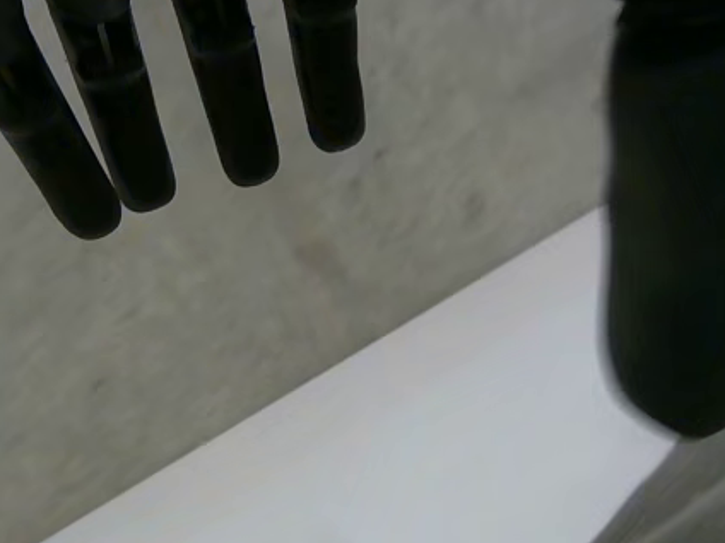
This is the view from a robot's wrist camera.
Prompt: Is point (486, 52) at a shallower depth than point (204, 437)? Return a boolean.
Response: false

Prompt: Is point (524, 369) at a shallower depth than point (221, 393)? Return a boolean.
Response: true

Prompt: Is point (411, 120) at a shallower depth than point (565, 356)? Return a boolean.
Response: false

Prompt: How far back from the lens is point (583, 69)?
Response: Maybe 782 millimetres.

Prompt: How far from point (411, 120) is point (583, 69)?
Response: Straight line: 226 millimetres.

Prompt: I need the actual distance from point (204, 437) to point (524, 369), not the on-screen one.
Response: 313 millimetres or so.

